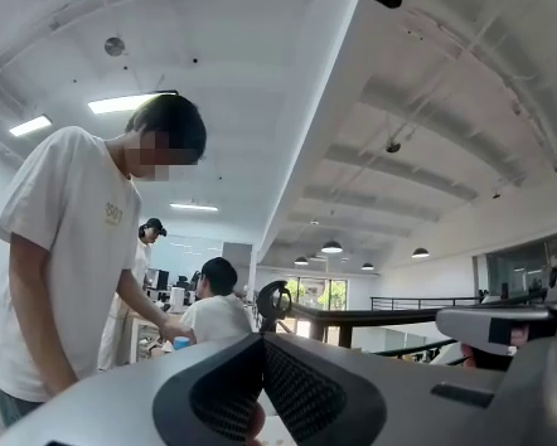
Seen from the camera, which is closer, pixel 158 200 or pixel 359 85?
pixel 359 85

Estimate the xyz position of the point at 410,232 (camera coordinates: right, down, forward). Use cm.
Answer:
(501.1, 27.1, 659.7)

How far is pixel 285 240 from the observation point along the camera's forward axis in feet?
22.357

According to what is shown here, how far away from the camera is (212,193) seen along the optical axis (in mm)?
5311

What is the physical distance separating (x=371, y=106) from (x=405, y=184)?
9.592 feet

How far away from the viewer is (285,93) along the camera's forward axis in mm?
2470

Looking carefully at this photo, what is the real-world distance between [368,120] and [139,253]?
144.39 inches

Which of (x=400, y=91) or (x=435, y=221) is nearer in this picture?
(x=400, y=91)

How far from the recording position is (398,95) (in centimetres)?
224.3

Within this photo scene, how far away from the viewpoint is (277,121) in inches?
116.72

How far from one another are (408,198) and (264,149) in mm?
4289

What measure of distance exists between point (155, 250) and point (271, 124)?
4.247 m

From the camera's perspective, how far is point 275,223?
3.128 metres

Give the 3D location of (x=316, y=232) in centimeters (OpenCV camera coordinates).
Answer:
(142.9, 34.0, 706.1)

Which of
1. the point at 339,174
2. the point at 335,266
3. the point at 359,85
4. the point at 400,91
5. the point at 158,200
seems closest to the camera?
the point at 359,85

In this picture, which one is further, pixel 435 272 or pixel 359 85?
pixel 435 272

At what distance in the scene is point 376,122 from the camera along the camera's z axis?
2.857 meters

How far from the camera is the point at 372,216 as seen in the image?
234.81 inches

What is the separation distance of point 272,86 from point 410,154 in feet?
9.864

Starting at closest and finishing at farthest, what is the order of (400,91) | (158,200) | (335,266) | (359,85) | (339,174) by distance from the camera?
(359,85)
(400,91)
(339,174)
(158,200)
(335,266)

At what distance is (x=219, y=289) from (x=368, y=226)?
21.323 ft

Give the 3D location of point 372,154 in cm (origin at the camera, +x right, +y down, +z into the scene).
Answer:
(188.4, -139.3, 361.6)

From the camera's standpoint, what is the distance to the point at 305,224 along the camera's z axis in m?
6.500
